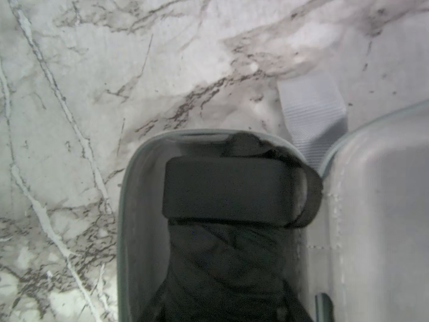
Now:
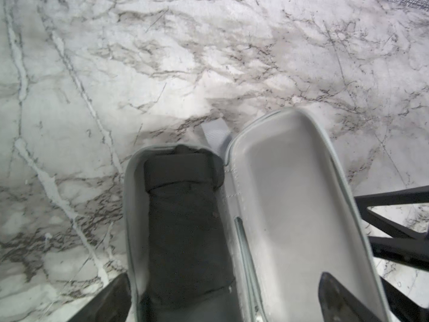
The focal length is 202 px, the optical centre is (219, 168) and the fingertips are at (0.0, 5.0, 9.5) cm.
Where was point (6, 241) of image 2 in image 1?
[21, 275]
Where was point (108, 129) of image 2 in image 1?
[86, 136]
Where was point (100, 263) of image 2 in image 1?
[97, 312]
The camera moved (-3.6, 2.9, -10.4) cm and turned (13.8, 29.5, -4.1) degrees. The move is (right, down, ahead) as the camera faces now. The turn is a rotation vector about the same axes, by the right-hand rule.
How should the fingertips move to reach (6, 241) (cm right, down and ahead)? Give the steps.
Match in image 1: (21, 275)
Lens distortion: small
With the camera's turn undone = (21, 275) rotated by (-13.8, -29.5, 4.1) degrees = (-902, 664)
Parallax in x = -902 - 6 = -908 px
Pixels from centre = -902 - 219 = -1121 px
Depth = (focal length * move right - pixels from centre * move ahead) / parallax = (202 * (-3.6) - (-1121) * (-10.4)) / (-908) = (-727.2 - 11658.4) / (-908) = -12385.6 / (-908) = 13.6 cm
Right of the camera: about -14.4 cm
Down from the camera: about 4.6 cm
Offset = (right, down, depth) - fingertips = (-14.4, 4.6, 13.6) - (0.0, 5.0, 9.5) = (-14.4, -0.4, 4.1) cm
Between the fingers? no
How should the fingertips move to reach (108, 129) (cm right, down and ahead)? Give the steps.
Match in image 1: (86, 136)
Lens distortion: small
With the camera's turn undone = (86, 136) rotated by (-13.8, -29.5, 4.1) degrees = (-161, 158)
Parallax in x = -161 - 108 = -269 px
Pixels from centre = -161 - 219 = -380 px
Depth = (focal length * move right - pixels from centre * move ahead) / parallax = (202 * (-3.6) - (-380) * (-10.4)) / (-269) = (-727.2 - 3952) / (-269) = -4679.2 / (-269) = 17.4 cm
Right of the camera: about -9.6 cm
Down from the camera: about -3.2 cm
Offset = (right, down, depth) - fingertips = (-9.6, -3.2, 17.4) - (0.0, 5.0, 9.5) = (-9.6, -8.2, 7.9) cm
Between the fingers? no
